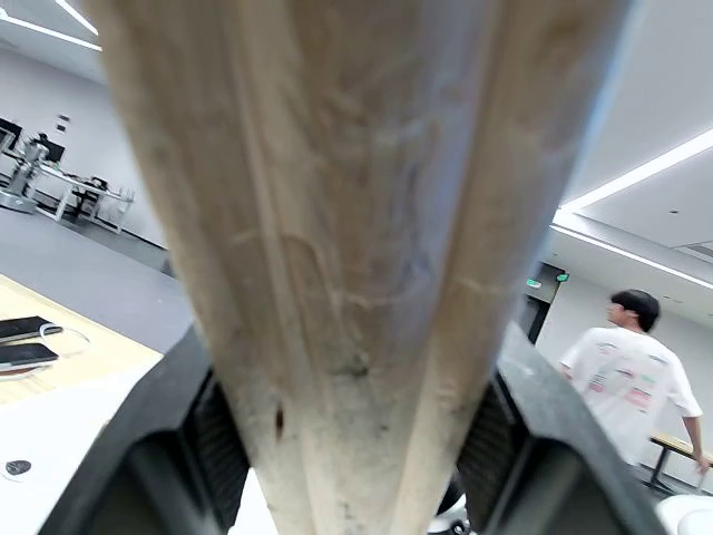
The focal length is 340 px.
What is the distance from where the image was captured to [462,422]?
0.206 ft

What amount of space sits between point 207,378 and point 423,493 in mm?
51

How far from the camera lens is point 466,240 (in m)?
0.05

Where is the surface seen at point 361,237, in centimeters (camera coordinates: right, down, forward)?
(0.1, -0.5, 4.3)

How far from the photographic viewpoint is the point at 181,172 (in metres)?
0.04

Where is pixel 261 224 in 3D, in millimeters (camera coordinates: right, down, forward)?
(-12, -7, 43)

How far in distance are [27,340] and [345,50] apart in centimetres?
93.4

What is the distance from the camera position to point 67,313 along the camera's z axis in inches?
34.77

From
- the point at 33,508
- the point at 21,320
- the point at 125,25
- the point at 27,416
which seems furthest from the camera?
the point at 21,320

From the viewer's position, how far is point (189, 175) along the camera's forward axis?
41mm

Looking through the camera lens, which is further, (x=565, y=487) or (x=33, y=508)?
(x=33, y=508)

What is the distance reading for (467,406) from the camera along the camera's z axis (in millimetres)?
61

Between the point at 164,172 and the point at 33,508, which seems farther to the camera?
the point at 33,508

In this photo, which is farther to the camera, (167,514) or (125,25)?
(167,514)

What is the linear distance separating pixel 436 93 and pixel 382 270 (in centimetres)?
2.1

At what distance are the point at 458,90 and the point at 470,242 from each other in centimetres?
1.9

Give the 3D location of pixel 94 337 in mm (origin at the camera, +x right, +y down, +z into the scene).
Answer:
(-631, 147, 820)

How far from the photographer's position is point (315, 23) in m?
0.03

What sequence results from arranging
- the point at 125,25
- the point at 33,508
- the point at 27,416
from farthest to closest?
the point at 27,416 → the point at 33,508 → the point at 125,25

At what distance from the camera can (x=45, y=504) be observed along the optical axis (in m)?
0.38

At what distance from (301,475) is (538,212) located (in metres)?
0.07

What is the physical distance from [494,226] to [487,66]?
18 millimetres

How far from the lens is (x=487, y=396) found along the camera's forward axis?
0.06m
